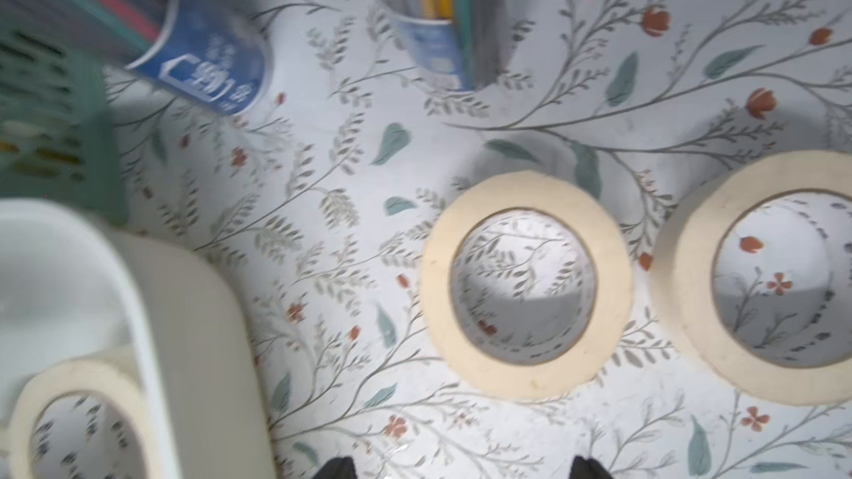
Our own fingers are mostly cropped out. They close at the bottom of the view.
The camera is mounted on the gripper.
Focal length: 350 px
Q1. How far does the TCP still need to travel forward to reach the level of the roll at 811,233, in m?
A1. 0.127

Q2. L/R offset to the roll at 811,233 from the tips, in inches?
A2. 7.7 to the right

